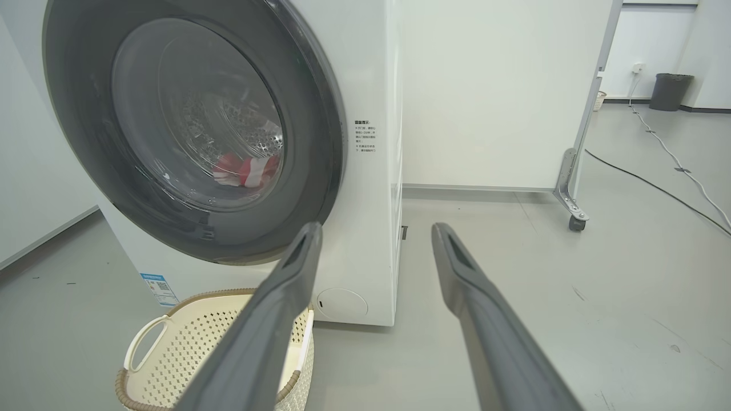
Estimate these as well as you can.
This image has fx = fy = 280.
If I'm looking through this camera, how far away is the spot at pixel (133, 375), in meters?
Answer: 0.408 m
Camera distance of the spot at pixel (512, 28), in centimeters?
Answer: 76.1 cm
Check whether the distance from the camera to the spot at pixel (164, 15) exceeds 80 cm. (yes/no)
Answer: no
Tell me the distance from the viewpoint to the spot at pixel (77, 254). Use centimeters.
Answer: 91.7 cm
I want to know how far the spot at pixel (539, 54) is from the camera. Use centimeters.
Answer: 78.2 cm
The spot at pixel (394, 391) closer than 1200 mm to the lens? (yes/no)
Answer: yes
